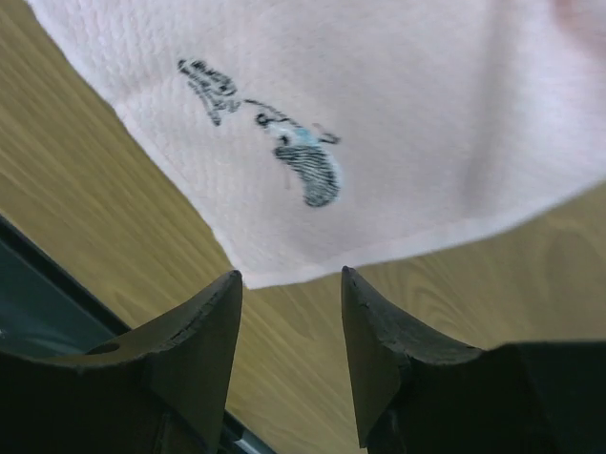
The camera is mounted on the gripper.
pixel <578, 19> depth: 4.7 inches.
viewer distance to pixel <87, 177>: 7.4 inches.
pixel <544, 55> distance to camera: 5.0 inches.
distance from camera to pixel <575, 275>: 7.0 inches.
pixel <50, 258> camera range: 9.1 inches.
